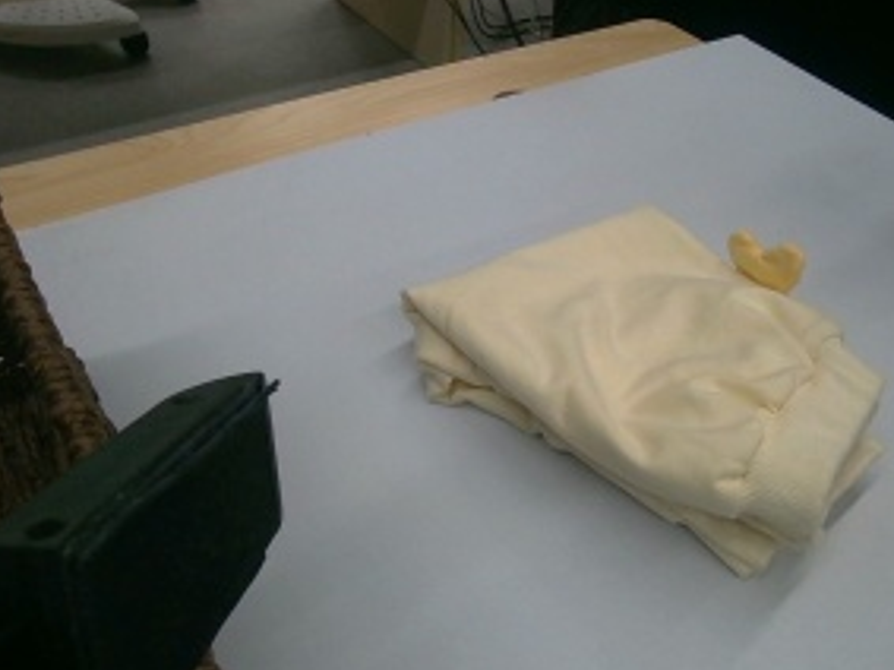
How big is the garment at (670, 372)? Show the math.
Actual span ~ 19.1 cm
Edge pixels: (484, 266), (857, 479)
Span in pixels = sqrt((857 - 484)**2 + (479 - 266)**2) = 430 px
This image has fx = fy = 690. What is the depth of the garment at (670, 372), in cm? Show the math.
Depth = focal length * actual span / span in pixels = 690 * 19.1 / 430 = 30.6 cm
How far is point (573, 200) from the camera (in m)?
0.437
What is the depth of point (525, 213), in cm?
42.2
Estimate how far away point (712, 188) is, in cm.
47.0
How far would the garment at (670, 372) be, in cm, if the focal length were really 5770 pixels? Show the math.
Depth = focal length * actual span / span in pixels = 5770 * 19.1 / 430 = 256.3 cm
